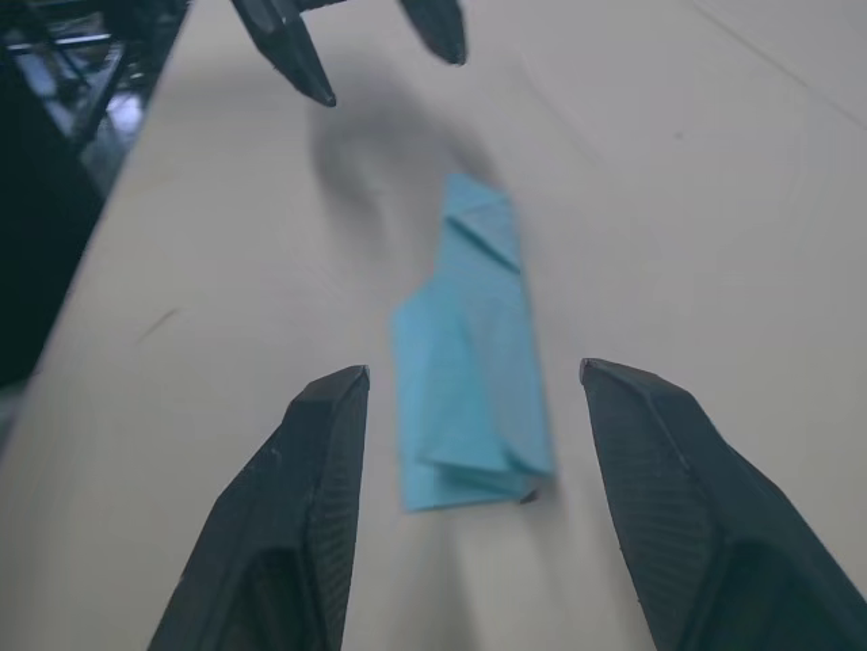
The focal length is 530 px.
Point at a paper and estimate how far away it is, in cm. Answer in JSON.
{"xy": [470, 396], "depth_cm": 16.2}
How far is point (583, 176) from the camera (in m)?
0.24
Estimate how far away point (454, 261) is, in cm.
20.2
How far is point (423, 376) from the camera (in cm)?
17.0
